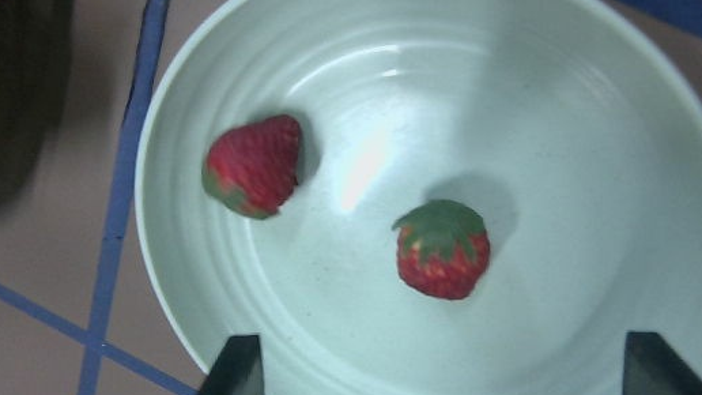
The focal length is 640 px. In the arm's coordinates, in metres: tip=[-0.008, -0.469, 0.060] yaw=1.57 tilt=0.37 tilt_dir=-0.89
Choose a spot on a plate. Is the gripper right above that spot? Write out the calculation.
Plate: at (441, 72)
Where the gripper would land: (481, 248)
Gap right in the image ≈ -0.015 m
Gap up in the image ≈ 0.054 m
Image right, in the arm's axes = (cos(yaw), sin(yaw)) = (cos(1.57), sin(1.57)) = (0.001, 1.000)
Image up, in the arm's axes = (-sin(yaw), cos(yaw)) = (-1.000, 0.001)
Move = gap right · image right + gap up · image up = -0.015 · (0.001, 1.000) + 0.054 · (-1.000, 0.001) = (-0.054, -0.015) m
Target = tip + move = (-0.008, -0.469) + (-0.054, -0.015) = (-0.062, -0.484) m
Length of the move = √((-0.054)² + (-0.015)²) = 0.056 m
Lined up (within 0.02 m)? 0.056 ≥ 0.02, so no
